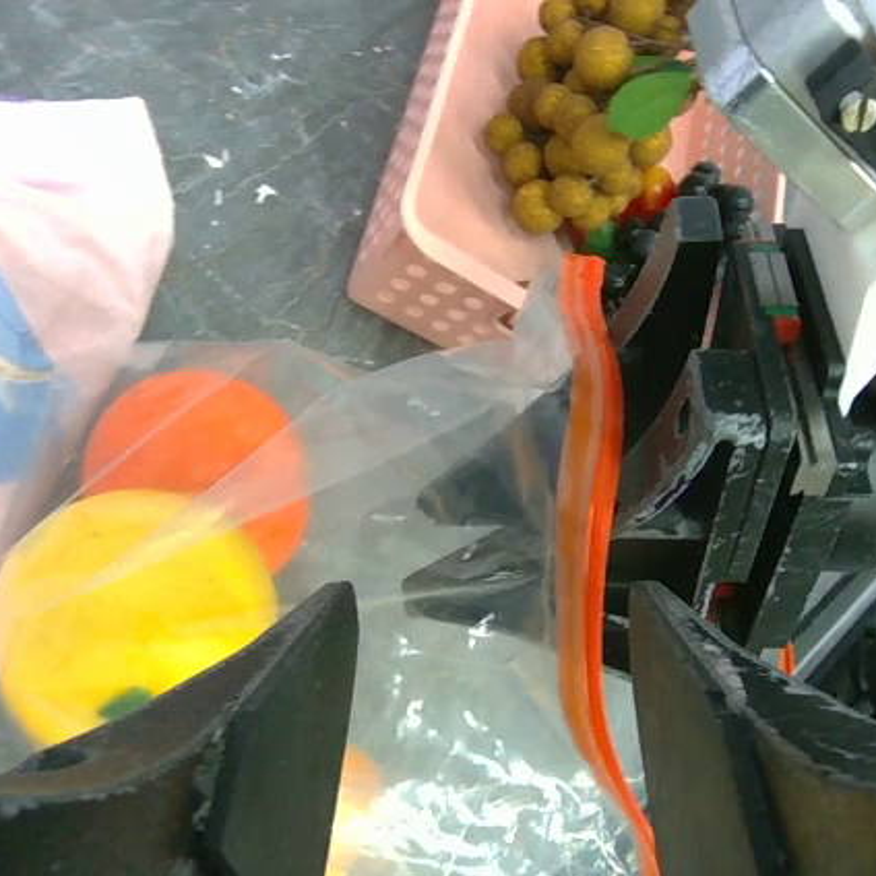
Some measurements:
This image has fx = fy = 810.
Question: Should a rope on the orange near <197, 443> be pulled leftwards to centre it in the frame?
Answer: no

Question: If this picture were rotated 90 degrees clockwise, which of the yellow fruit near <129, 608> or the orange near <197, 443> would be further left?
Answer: the yellow fruit

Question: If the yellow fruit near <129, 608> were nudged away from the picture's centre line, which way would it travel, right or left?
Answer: left

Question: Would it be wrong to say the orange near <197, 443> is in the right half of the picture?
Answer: yes

